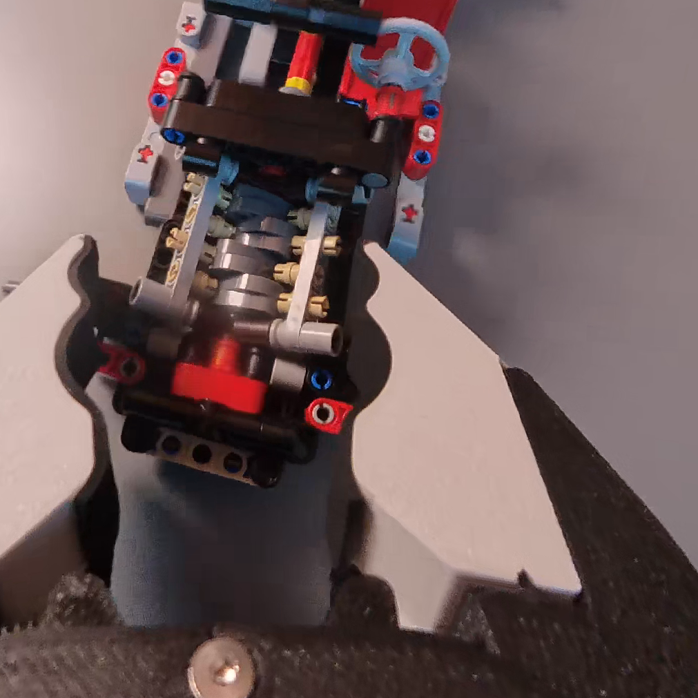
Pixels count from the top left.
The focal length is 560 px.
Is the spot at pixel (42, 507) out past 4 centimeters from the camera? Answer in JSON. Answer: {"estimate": true}
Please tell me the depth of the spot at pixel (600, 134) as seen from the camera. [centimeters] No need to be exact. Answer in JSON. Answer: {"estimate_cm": 20}
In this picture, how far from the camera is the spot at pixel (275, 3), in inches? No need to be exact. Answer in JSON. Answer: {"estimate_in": 5}
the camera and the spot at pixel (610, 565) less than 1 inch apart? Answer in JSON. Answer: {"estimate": false}
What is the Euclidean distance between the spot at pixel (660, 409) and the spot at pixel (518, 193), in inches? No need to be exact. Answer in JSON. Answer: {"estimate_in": 3}
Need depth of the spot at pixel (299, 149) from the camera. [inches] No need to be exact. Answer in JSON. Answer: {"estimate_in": 5}
